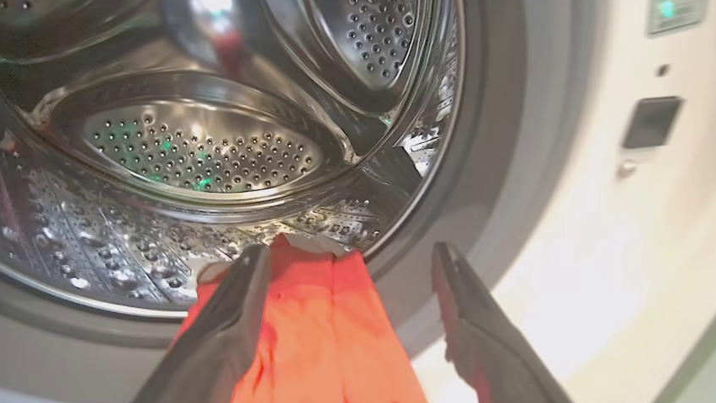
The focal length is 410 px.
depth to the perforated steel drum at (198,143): 19.6 in.
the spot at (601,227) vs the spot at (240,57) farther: The spot at (240,57).
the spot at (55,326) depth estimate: 9.2 in.
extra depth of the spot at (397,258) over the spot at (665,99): 2.6 in.
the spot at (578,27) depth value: 5.6 in.
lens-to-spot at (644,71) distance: 6.1 in.
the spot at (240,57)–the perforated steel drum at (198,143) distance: 4.5 in.
